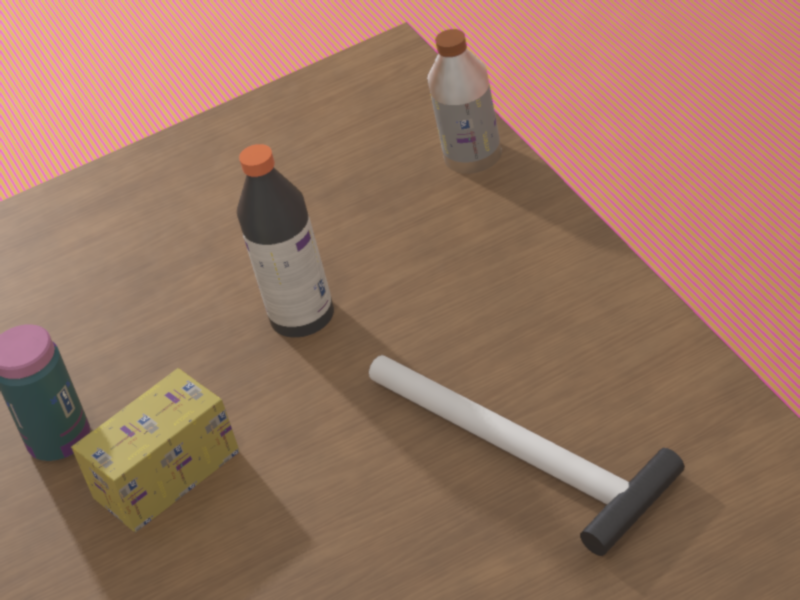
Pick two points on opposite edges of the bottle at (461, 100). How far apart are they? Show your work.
Physical span ≈ 5.9 cm
Endpoints: (433, 106), (491, 95)
Span in pixels = √((491 − 433)² + (106 − 95)²) = 59 px
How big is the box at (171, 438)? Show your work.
Physical span ≈ 14.6 cm
Endpoints: (93, 497), (221, 401)
Span in pixels = √((221 − 93)² + (497 − 401)²) = 160 px
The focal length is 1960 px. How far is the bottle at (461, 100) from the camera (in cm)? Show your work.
Depth = focal length × physical span ÷ span in pixels = 1960 × 5.9 ÷ 59 = 196.0 cm
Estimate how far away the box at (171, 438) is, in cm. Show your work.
Depth = focal length × physical span ÷ span in pixels = 1960 × 14.6 ÷ 160 = 178.8 cm
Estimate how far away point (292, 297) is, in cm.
184.4
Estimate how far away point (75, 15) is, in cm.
356.7
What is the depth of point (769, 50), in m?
3.127
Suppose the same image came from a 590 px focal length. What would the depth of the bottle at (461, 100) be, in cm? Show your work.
Depth = focal length × physical span ÷ span in pixels = 590 × 5.9 ÷ 59 = 59.0 cm
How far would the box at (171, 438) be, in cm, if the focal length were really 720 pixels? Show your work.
Depth = focal length × physical span ÷ span in pixels = 720 × 14.6 ÷ 160 = 65.7 cm
